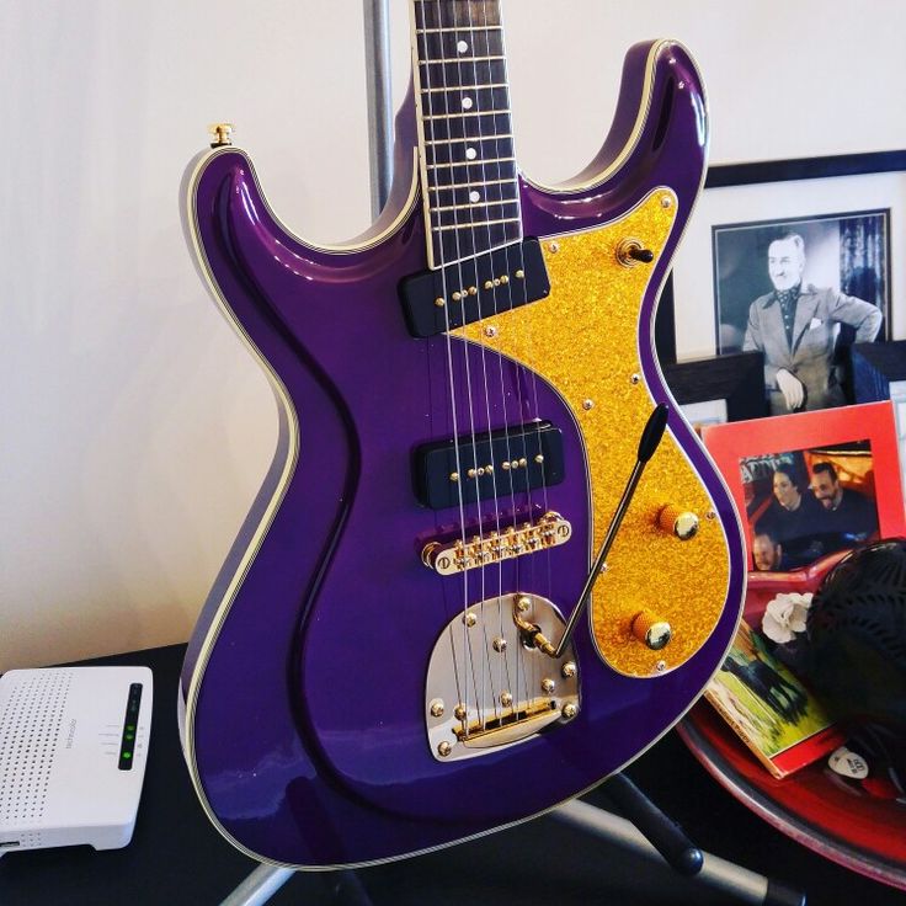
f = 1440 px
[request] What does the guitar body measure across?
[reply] 0.299 m.
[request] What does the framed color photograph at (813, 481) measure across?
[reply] 0.139 m.
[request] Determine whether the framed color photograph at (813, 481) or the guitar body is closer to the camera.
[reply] The guitar body.
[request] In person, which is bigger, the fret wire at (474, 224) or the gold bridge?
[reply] The gold bridge.
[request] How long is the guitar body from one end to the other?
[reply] 0.530 m.
